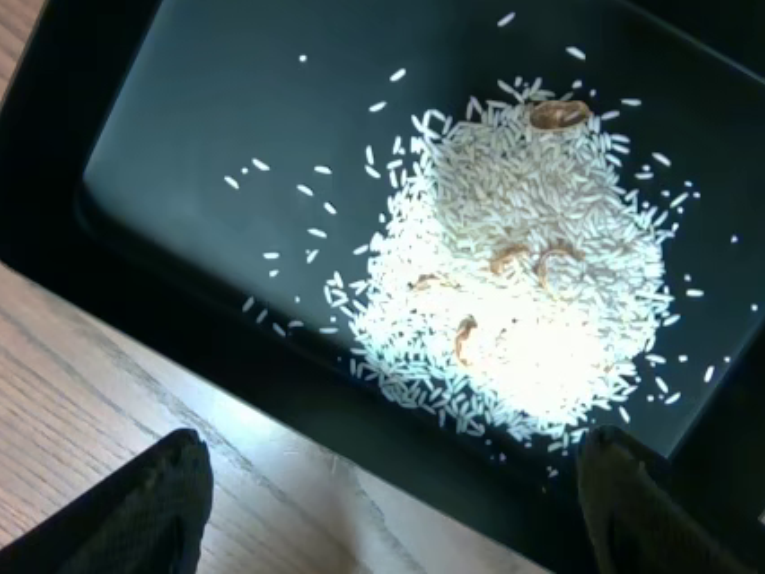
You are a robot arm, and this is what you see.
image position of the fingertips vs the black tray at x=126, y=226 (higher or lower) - lower
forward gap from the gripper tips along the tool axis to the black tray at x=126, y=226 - 0.134 metres
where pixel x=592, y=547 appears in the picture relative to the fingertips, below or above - below
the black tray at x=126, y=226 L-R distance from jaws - left 0.100 metres
